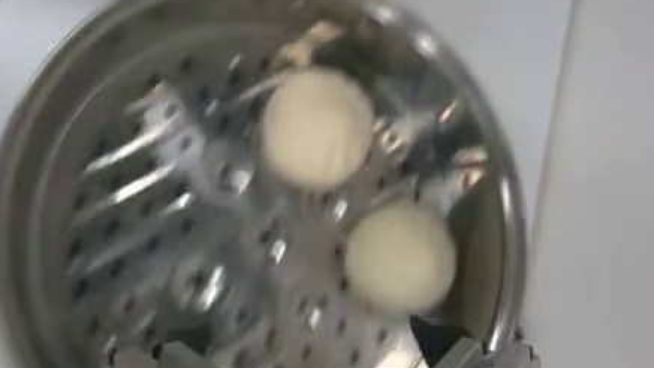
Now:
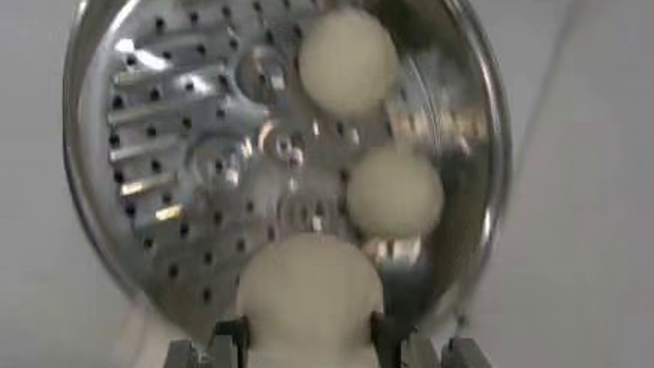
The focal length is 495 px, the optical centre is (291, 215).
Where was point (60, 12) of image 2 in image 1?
hidden
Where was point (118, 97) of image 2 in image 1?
[75, 244]
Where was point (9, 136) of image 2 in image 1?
hidden
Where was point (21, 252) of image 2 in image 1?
out of view
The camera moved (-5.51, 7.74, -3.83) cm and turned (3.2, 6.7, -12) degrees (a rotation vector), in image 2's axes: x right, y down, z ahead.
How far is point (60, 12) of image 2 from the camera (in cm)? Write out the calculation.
Match in image 1: hidden, so can't triangulate
Estimated depth ~ 45.1 cm
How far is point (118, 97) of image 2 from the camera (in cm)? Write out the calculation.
Match in image 1: (75, 244)
Lens distortion: small
Corrected for the turn = (75, 244) rotated by (-3.2, -6.7, 12) degrees = (-3, 219)
Disparity in y = 219 - 97 = 122 px
Pixels from centre = 219 - 215 = 4 px
Depth = (focal length * move down - pixels from centre * move ahead) / disparity = (495 * 7.74 - 4 * (-3.83)) / 122 = (3831.3 - (-15.32)) / 122 = 3846.62 / 122 = 31.5 cm
